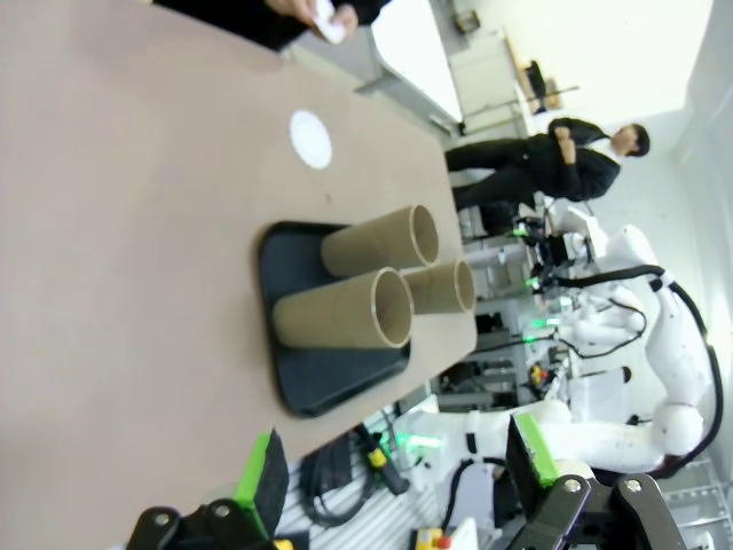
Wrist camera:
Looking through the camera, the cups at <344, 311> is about 435 millimetres away.
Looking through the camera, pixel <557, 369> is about 2682 millimetres away.
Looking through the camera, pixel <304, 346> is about 496 millimetres away.
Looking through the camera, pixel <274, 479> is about 114 millimetres away.
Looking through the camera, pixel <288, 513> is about 648 millimetres away.
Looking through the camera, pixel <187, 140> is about 435 millimetres away.
